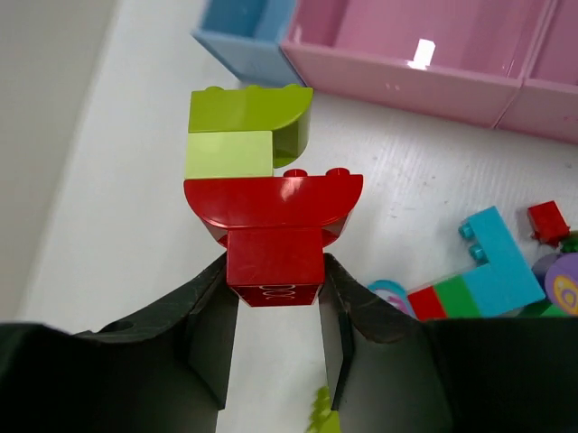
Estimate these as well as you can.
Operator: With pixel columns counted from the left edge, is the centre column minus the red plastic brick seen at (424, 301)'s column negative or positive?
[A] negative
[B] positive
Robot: A
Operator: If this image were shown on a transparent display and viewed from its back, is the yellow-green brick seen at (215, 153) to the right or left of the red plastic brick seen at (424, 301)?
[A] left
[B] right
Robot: B
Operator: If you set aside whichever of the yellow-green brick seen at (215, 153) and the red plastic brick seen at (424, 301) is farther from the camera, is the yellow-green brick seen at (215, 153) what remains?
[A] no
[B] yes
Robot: B
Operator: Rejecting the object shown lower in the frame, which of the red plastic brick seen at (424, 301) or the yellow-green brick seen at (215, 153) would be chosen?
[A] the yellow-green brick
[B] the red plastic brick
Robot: A
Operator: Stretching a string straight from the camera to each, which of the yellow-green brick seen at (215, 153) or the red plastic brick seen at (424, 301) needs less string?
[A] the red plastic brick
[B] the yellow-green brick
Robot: B
